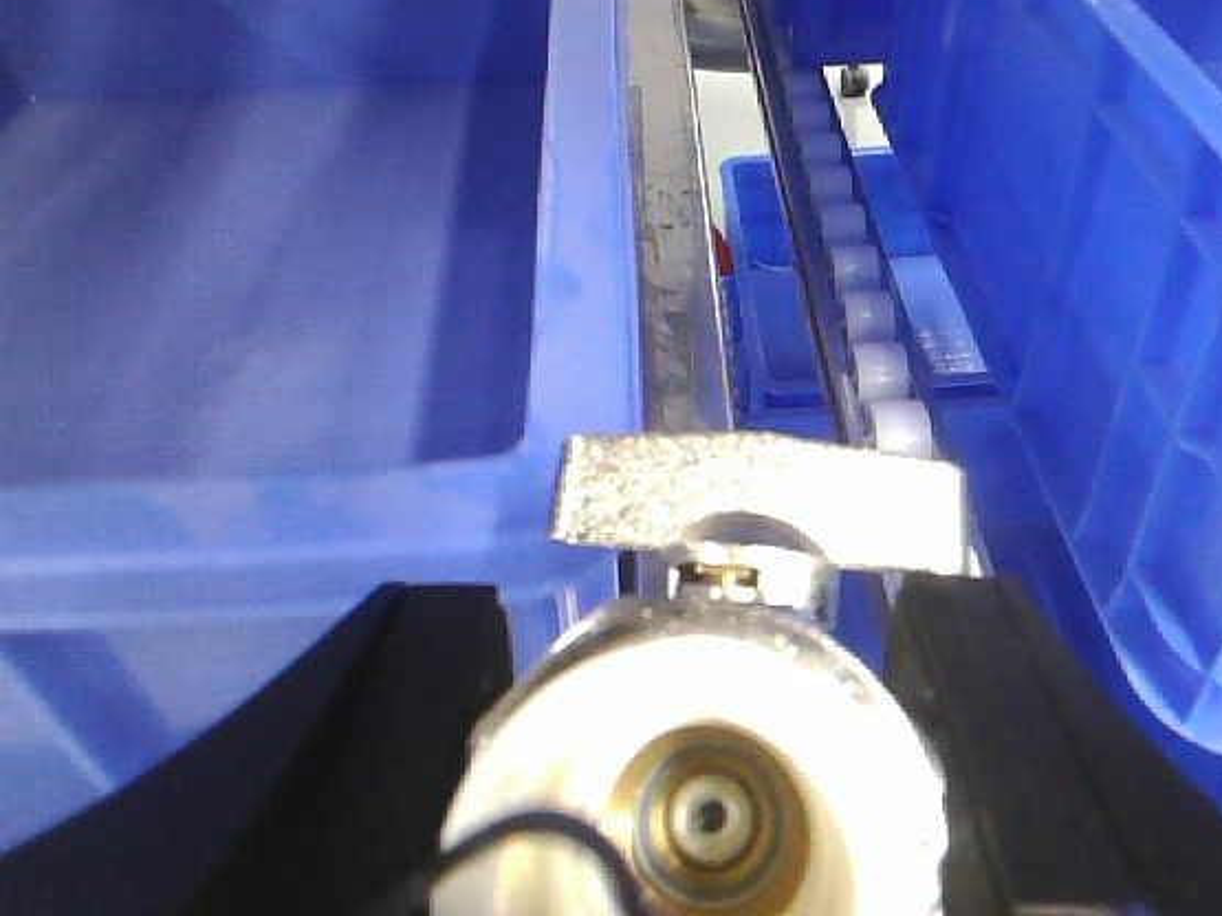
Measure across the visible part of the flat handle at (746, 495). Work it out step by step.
Actual size ≈ 4.8 cm
Endpoints: (560, 478), (966, 515)
Size in the image = √((966 - 560)² + (515 - 478)²) = 408 px
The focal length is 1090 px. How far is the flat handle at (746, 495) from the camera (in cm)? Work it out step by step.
Depth = focal length × actual size / size in the image = 1090 × 4.8 / 408 = 12.8 cm
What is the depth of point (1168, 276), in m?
0.28
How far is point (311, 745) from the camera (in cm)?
8.1
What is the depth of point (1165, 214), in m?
0.27
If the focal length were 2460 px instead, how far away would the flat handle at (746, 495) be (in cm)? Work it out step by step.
Depth = focal length × actual size / size in the image = 2460 × 4.8 / 408 = 28.9 cm
